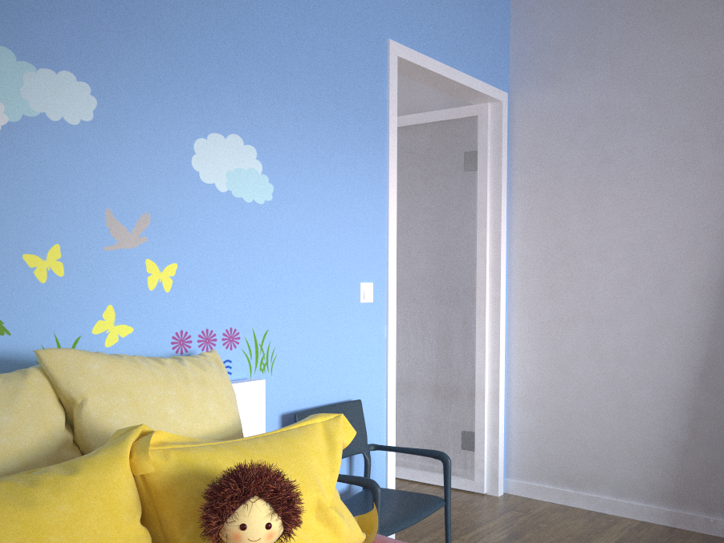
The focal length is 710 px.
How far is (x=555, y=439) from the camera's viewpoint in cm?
360

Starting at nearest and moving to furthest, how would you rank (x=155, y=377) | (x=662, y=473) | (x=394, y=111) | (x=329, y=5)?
(x=155, y=377) < (x=329, y=5) < (x=394, y=111) < (x=662, y=473)

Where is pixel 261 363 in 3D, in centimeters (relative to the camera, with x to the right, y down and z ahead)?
(-34, 31, 241)

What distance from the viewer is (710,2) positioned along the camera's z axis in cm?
320

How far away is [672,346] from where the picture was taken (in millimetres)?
3249

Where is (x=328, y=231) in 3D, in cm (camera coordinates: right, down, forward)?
(-12, -15, 268)

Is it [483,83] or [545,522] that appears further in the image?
[483,83]

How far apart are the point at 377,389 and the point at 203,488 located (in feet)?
5.05

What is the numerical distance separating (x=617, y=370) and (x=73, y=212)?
2.58m

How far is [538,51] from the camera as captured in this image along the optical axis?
371 centimetres

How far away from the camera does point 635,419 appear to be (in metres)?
3.34

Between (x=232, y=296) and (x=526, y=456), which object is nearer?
(x=232, y=296)

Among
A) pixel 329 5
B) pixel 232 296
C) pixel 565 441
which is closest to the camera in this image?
pixel 232 296

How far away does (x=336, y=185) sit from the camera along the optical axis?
8.93 feet

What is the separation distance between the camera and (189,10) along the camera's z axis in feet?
7.23

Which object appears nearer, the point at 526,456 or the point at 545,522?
the point at 545,522

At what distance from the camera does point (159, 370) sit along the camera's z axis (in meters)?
1.76

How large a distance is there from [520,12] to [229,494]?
324cm

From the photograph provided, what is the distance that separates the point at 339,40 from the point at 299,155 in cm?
51

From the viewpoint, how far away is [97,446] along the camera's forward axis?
1572 mm

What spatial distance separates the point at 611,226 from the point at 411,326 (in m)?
1.21

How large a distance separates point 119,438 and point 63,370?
297 millimetres

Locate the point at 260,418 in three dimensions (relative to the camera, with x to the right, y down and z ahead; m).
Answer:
(-0.33, 0.48, 2.29)
